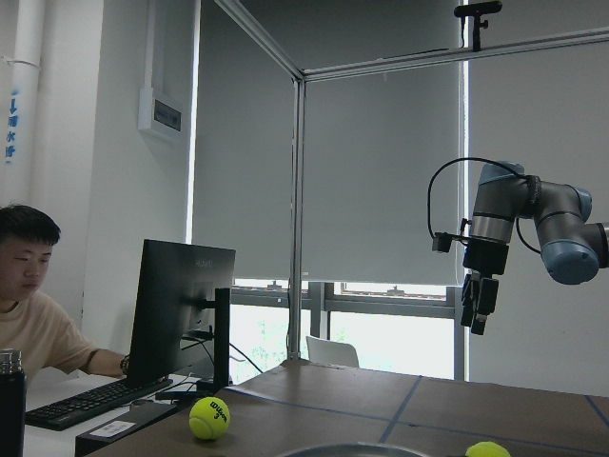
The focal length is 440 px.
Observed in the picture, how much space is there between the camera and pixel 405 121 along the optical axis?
2.522 m

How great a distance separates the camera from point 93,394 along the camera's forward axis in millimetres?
1227

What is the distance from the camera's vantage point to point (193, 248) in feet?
3.735

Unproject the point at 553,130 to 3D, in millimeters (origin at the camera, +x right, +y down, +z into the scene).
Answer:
(1245, -498, 2206)

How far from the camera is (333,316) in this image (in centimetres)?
283.6

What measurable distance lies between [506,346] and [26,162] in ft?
8.388

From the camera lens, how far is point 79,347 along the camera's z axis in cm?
149.4

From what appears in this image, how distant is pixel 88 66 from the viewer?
87.09 inches

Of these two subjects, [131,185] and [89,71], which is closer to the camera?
[89,71]

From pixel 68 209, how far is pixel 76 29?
92.9 centimetres

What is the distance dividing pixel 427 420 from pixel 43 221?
3.594 ft

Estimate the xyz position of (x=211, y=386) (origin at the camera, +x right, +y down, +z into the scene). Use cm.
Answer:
(-27.0, 45.2, 128.3)

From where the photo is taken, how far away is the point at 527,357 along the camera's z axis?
2159 mm

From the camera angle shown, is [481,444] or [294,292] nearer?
[481,444]

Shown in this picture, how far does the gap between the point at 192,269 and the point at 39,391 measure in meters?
0.640

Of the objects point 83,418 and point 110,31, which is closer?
point 83,418

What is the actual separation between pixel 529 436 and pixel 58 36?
8.604 feet

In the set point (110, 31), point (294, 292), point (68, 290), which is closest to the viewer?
point (294, 292)

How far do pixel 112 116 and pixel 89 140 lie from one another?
19.6cm

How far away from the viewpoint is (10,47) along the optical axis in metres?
2.297

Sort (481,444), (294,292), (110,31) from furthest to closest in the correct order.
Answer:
(110,31) > (294,292) > (481,444)

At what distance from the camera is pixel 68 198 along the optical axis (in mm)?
2176

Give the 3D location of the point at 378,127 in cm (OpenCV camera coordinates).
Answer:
(42.9, -60.2, 257.5)
